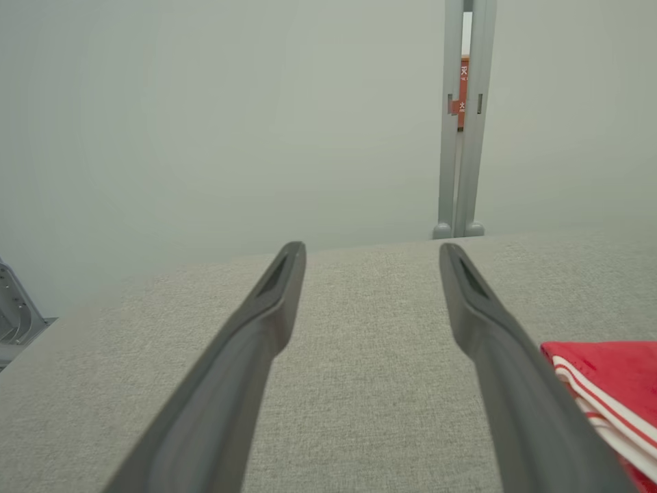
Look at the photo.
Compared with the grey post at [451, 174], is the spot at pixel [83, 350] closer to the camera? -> yes
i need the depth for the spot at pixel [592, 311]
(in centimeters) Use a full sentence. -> In camera coordinates, the spot at pixel [592, 311] has a depth of 25.4 centimeters.
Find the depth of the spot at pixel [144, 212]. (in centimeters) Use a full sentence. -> In this image, the depth of the spot at pixel [144, 212] is roughly 72.4 centimeters.
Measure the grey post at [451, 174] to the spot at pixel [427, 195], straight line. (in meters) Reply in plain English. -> Straight-line distance, the grey post at [451, 174] to the spot at pixel [427, 195]: 0.064 meters.
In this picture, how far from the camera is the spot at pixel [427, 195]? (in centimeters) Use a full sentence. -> Measured from the camera, the spot at pixel [427, 195] is 67.9 centimeters away.
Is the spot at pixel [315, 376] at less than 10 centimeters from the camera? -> no
